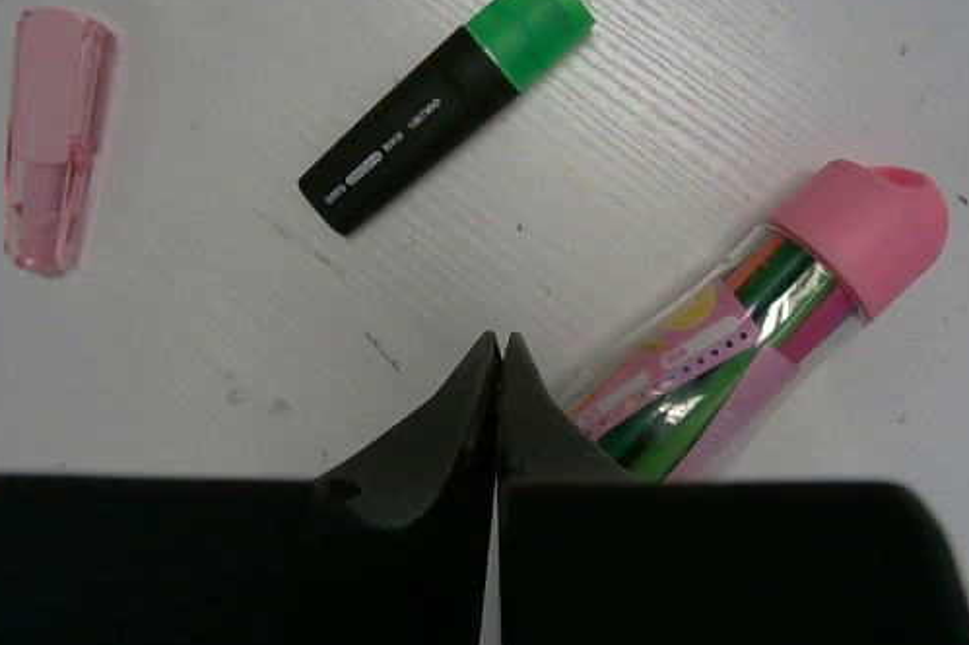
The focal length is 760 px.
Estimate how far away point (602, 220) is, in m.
0.248
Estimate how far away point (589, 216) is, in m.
0.248
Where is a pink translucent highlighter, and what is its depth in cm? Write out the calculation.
Location: (63, 49)
Edges: (27, 268), (69, 11)
Apparent span = sqrt((69 - 27)^2 + (268 - 11)^2) = 260 px
Actual span: about 8.4 cm
Depth = focal length * actual span / apparent span = 760 * 8.4 / 260 = 24.6 cm
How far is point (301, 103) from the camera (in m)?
0.248
